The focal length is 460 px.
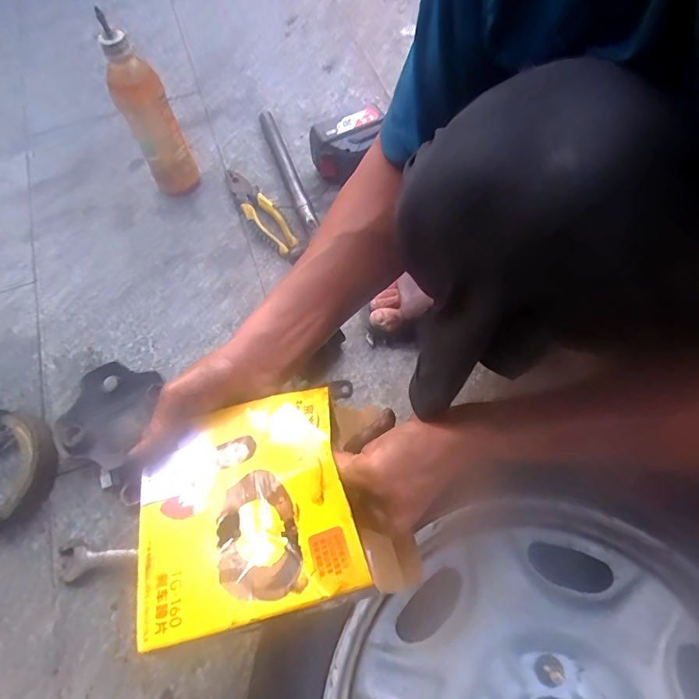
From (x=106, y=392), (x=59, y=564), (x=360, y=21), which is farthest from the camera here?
(x=360, y=21)

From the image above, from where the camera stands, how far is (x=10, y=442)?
1.761ft

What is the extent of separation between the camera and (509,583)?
427mm

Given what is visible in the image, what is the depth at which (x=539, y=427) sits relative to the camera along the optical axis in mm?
288

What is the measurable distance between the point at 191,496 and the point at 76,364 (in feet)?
1.167

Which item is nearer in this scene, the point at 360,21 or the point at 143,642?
the point at 143,642

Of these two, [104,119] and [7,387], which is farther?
[104,119]

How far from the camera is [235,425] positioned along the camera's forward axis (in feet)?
1.167

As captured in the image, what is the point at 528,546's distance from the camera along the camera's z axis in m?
0.435

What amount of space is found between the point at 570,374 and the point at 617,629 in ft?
0.918

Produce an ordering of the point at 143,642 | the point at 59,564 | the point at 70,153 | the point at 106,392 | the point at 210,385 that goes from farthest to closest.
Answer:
the point at 70,153, the point at 106,392, the point at 59,564, the point at 210,385, the point at 143,642

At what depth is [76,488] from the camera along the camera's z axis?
0.519 m

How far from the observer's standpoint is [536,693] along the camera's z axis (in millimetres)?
392

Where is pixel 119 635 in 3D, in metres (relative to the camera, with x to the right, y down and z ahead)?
(-0.229, 0.285, 0.457)

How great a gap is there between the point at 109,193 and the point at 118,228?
2.81 inches

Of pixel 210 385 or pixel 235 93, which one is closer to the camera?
pixel 210 385

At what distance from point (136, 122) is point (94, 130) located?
0.241m

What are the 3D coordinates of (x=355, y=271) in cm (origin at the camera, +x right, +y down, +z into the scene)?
(0.5, -6.4, 37.1)

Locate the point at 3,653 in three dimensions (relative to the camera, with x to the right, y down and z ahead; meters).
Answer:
(-0.345, 0.303, 0.457)

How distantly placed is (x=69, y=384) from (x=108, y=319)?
0.319 feet

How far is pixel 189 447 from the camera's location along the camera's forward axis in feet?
1.148

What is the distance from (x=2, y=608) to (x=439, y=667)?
1.456ft

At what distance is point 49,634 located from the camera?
461 mm
